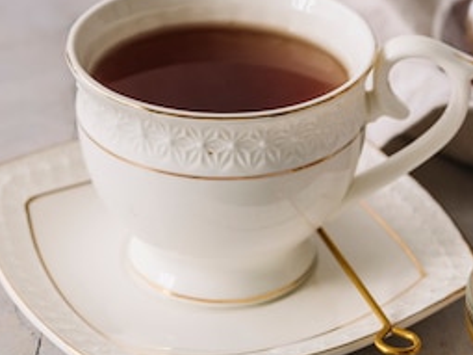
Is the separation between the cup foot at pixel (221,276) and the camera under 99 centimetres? Yes.
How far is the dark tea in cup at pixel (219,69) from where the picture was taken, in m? 0.59 metres.
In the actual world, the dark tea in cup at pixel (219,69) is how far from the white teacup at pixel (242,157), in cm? 5 centimetres.
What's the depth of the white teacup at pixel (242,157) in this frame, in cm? 55 centimetres.
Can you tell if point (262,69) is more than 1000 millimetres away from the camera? No.
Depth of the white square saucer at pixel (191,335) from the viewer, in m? 0.57 metres.
